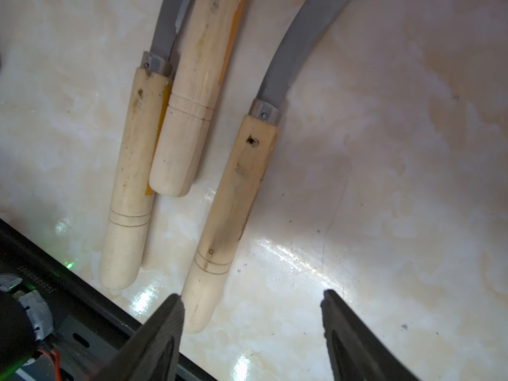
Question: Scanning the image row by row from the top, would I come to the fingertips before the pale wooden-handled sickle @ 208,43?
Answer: No

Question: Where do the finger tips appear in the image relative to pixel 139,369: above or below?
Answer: Above

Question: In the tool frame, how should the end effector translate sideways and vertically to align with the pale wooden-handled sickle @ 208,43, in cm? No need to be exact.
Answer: left 2, up 10

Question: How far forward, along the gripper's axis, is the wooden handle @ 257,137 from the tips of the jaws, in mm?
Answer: 44

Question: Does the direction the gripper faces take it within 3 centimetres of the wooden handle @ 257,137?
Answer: No

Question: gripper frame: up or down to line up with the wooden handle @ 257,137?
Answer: up

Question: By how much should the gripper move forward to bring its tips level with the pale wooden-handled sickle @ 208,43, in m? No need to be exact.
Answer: 0.06

